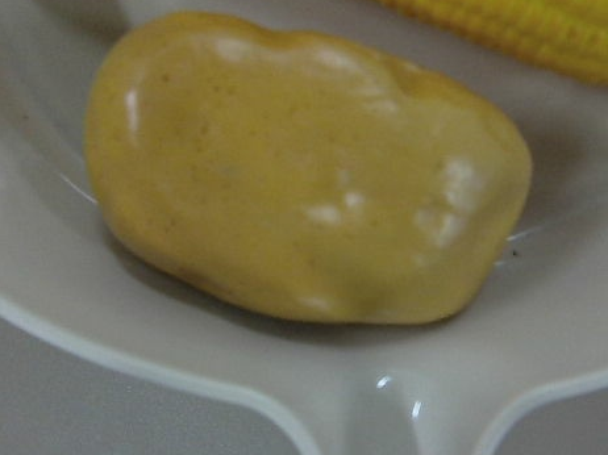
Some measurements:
**At which pixel can you see a potato, and how far away, in inches?**
(307, 168), 5.5 inches

**Kindly provide the distance between the spot at (36, 143) and the spot at (594, 267).**
6.1 inches.

